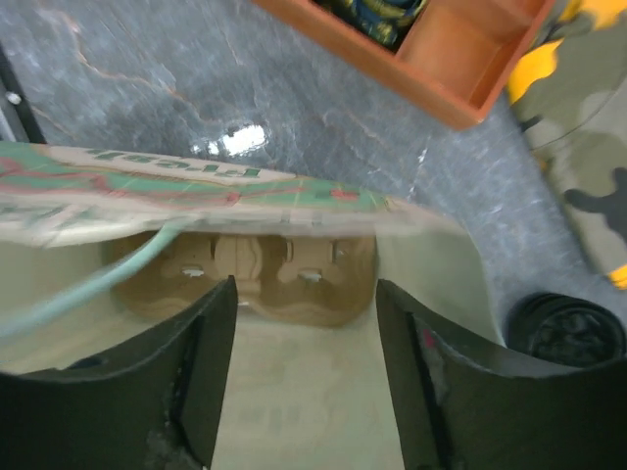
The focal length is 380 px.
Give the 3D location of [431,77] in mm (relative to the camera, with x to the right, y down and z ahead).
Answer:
(111, -147, 354)

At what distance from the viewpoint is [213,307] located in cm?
11.5

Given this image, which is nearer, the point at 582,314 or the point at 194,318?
the point at 194,318

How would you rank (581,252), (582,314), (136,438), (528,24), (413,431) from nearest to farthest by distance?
1. (136,438)
2. (413,431)
3. (528,24)
4. (582,314)
5. (581,252)

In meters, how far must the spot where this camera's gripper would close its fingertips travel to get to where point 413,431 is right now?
0.065

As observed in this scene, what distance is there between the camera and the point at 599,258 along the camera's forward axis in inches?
14.21

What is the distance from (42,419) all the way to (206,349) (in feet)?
0.194

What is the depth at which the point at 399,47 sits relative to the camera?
31.0 cm

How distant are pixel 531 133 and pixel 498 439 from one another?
14.35 inches

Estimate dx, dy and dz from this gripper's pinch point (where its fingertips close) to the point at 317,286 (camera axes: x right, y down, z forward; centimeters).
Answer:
(0.7, 1.9, 15.5)

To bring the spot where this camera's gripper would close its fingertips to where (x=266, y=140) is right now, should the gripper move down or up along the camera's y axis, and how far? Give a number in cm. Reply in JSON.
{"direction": "up", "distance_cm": 10.9}

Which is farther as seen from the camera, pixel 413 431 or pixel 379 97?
pixel 379 97

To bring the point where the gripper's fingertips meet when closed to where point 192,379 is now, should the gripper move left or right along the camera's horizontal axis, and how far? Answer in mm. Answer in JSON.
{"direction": "left", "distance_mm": 27}

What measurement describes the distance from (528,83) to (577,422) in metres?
0.370

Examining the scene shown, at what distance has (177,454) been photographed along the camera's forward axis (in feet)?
0.274

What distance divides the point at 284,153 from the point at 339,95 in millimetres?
74

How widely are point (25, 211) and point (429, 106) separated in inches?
12.56

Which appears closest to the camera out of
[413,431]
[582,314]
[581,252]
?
[413,431]

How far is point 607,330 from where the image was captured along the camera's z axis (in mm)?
337

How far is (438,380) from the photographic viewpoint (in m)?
0.081

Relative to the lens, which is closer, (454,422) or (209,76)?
(454,422)

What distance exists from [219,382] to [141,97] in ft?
1.004

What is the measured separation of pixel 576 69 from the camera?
33.0cm

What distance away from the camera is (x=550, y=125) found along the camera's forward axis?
0.343 meters

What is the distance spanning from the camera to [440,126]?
363 millimetres

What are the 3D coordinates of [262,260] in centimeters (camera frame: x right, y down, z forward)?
(-3.9, 2.0, 30.2)

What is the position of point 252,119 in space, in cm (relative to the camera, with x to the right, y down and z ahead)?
(-5.5, -10.6, 35.1)
